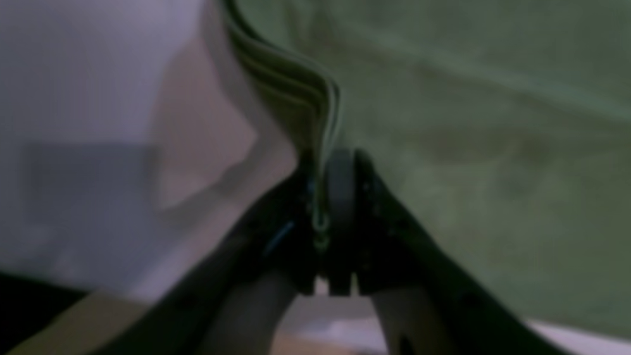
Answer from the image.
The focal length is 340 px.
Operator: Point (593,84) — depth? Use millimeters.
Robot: 133 mm.
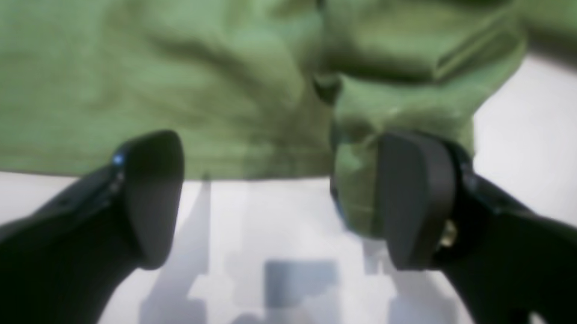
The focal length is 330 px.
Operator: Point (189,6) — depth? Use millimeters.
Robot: 153 mm.
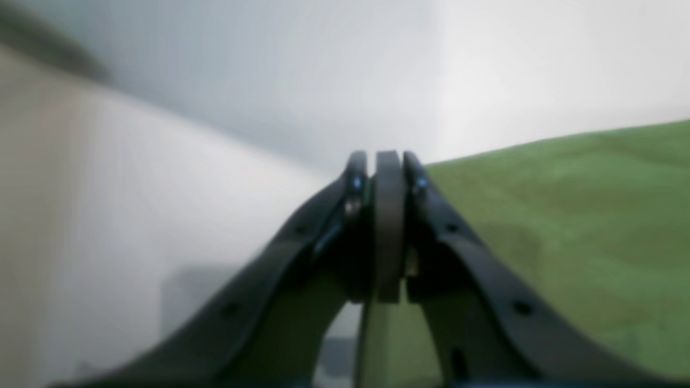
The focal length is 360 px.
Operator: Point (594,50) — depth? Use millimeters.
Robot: 180 mm.
